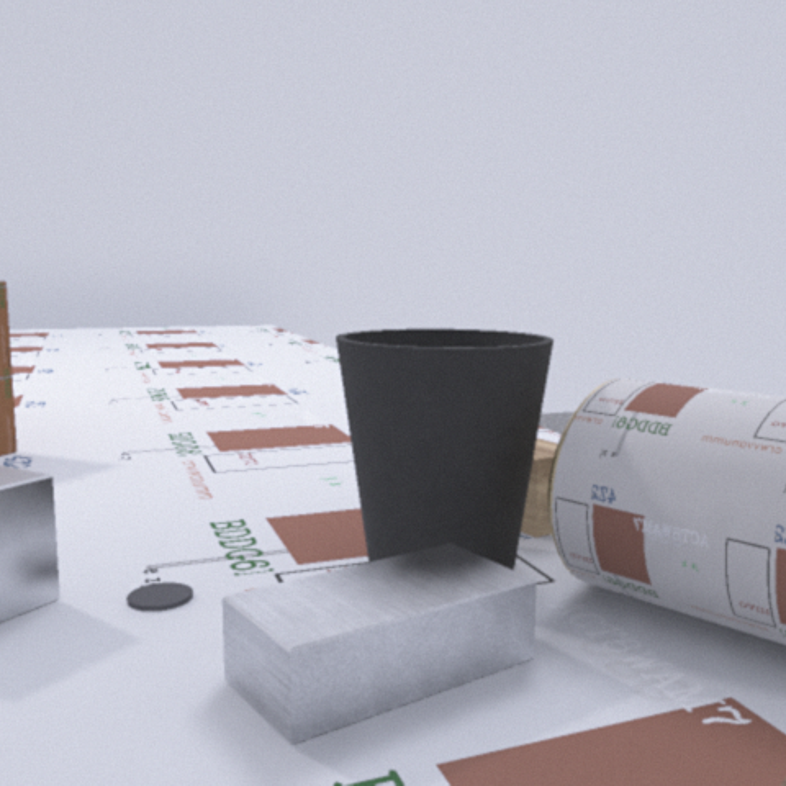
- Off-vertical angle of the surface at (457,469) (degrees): 8
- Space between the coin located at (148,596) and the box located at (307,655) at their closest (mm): 56
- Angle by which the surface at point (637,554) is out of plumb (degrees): 17
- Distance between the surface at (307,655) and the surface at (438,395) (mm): 105
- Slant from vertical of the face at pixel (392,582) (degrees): 90
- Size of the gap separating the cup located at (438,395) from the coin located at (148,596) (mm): 63
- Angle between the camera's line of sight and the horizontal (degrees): 9
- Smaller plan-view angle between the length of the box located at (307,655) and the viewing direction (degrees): 57
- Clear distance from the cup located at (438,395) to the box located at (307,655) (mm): 19
